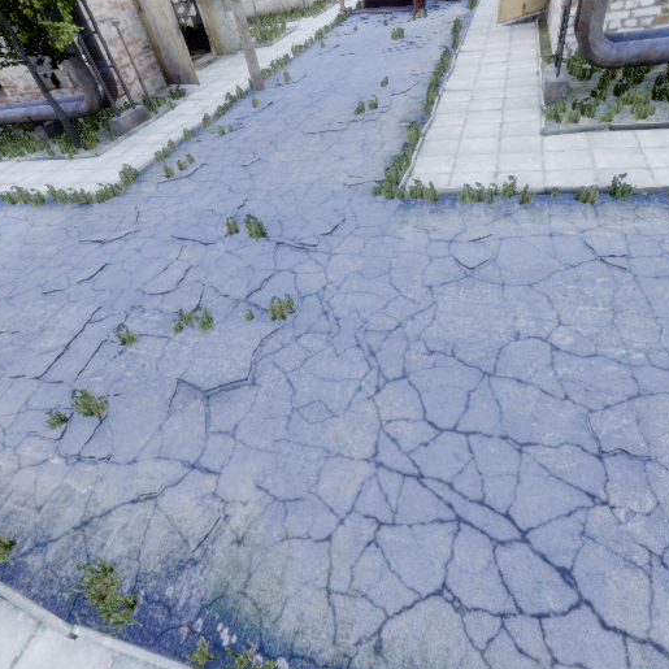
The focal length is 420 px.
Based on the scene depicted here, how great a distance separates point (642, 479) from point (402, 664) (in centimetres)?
303

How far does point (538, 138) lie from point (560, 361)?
24.5 ft

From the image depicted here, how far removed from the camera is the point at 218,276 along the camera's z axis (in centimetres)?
833

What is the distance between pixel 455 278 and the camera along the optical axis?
7.09 meters

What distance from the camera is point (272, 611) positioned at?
13.5 feet

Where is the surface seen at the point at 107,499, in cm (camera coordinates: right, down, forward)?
(-285, 207, 532)

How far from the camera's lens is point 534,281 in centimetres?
669

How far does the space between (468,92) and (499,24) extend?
987cm

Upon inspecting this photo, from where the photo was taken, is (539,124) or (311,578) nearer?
(311,578)

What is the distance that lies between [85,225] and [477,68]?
14.5 m

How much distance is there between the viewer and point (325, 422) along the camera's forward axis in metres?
5.52

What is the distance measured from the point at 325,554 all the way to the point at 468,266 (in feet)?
16.4

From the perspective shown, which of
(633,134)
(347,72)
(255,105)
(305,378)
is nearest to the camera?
(305,378)

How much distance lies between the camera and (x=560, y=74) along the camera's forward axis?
37.9ft

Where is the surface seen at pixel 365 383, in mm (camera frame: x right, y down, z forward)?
(446, 693, 5853)

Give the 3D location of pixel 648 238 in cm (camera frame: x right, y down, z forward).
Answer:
(536, -164, 693)

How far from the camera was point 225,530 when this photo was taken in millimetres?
4759

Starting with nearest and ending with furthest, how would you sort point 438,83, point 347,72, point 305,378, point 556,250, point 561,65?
point 305,378, point 556,250, point 561,65, point 438,83, point 347,72

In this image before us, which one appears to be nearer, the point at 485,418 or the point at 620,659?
the point at 620,659

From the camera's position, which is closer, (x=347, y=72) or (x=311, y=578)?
(x=311, y=578)

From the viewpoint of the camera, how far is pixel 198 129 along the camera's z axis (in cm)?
1554

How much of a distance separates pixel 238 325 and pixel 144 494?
301cm

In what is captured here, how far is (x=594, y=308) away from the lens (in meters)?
6.06
